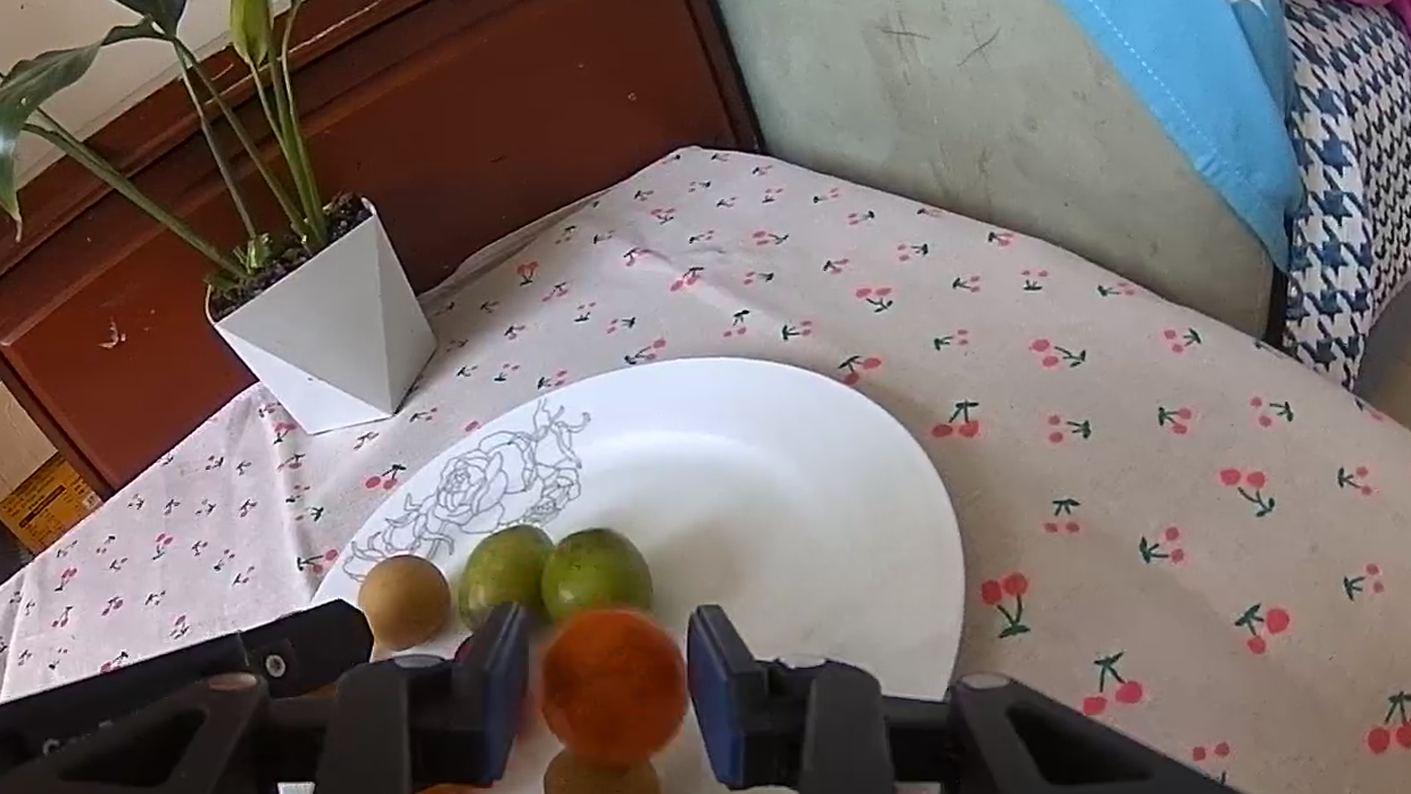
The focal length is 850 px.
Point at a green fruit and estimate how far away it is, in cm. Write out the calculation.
Location: (595, 571)
Edges: (541, 581), (647, 565)
Size in pixels = sqrt((647 - 541)^2 + (581 - 565)^2) = 107 px
Physical size ≈ 2.8 cm
Distance = focal length * physical size / size in pixels = 850 * 2.8 / 107 = 22.2 cm
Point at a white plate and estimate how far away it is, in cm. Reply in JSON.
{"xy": [778, 499], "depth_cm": 24.0}
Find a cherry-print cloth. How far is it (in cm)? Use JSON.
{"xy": [1208, 551], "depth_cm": 17.0}
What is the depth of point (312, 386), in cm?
36.5
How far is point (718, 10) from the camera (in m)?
0.462
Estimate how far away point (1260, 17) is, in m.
0.190
